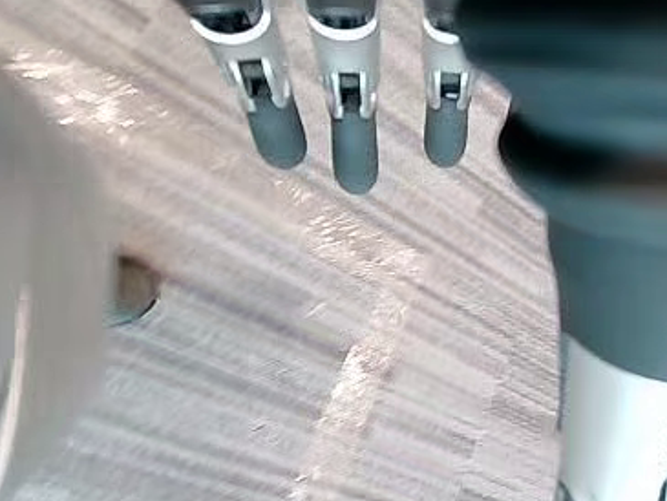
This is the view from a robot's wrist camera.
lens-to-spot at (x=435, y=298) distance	65 cm
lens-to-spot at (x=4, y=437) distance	20 cm
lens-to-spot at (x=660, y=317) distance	6 cm
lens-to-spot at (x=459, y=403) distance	65 cm
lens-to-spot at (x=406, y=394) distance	62 cm
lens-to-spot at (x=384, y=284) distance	62 cm
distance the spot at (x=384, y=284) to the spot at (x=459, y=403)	18 cm
